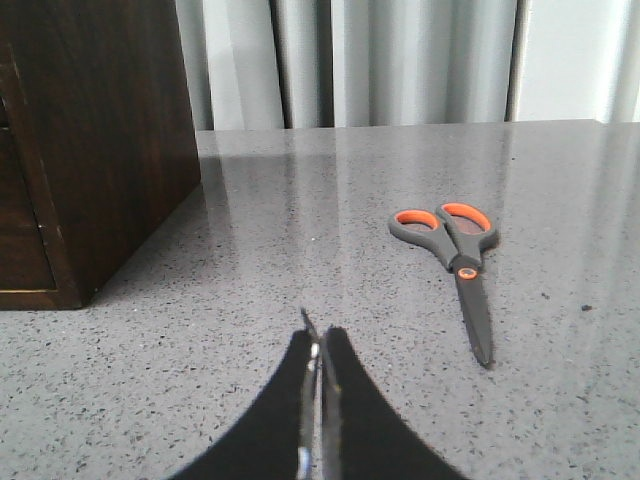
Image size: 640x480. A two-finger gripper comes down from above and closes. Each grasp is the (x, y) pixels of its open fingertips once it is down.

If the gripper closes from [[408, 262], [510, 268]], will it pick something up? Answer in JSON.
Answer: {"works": true}

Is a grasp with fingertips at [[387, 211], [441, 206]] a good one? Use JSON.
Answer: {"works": false, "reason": "misses"}

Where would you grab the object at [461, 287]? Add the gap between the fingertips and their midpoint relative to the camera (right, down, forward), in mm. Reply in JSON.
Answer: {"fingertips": [[430, 271], [499, 263]], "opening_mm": 48, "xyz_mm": [94, 25, 327]}

